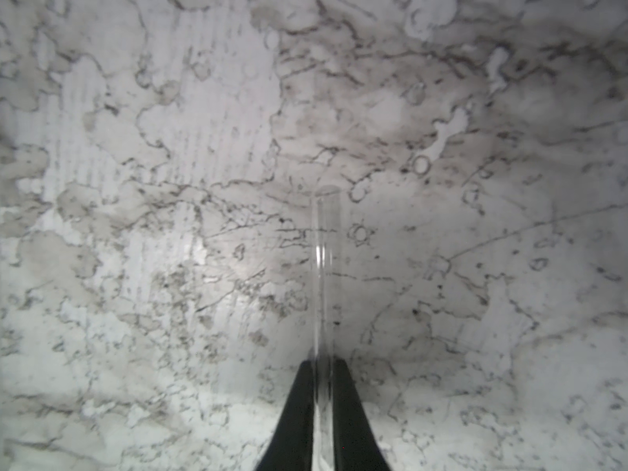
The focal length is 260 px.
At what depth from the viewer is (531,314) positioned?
8.5cm

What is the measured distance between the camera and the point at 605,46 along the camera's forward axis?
0.213 ft

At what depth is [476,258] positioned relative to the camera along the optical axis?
83mm

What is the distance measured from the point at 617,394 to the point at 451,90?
11.5 cm

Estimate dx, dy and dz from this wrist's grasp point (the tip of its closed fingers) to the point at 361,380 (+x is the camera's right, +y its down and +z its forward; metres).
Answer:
(0.015, 0.003, 0.002)

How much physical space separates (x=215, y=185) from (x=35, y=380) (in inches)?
4.29

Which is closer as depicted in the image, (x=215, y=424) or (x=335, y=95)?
(x=335, y=95)

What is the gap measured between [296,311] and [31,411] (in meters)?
0.121

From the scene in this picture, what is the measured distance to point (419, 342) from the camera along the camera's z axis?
0.092m

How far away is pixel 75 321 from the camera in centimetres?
10.3

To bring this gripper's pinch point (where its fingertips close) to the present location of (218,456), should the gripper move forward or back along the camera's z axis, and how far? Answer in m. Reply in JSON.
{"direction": "forward", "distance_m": 0.018}

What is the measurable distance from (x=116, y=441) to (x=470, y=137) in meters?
0.172

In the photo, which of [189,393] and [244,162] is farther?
[189,393]

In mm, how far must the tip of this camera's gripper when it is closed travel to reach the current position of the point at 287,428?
31

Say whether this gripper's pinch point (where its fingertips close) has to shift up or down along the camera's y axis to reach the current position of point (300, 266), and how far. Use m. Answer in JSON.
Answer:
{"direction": "up", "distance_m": 0.038}

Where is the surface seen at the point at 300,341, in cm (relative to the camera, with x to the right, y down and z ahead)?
(-0.5, 3.5, 9.6)

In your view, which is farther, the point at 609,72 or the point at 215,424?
the point at 215,424

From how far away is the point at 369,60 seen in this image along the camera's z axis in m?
0.071

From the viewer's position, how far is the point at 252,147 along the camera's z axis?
80 millimetres

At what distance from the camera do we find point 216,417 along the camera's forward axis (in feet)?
0.356

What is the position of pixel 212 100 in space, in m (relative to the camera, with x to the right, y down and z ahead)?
(-0.030, -0.037, 0.078)

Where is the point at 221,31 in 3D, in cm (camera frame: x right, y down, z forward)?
(-2.6, -5.4, 7.3)

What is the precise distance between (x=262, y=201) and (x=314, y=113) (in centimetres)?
3.0

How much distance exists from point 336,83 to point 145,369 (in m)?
0.118

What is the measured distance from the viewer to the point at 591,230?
0.077 metres
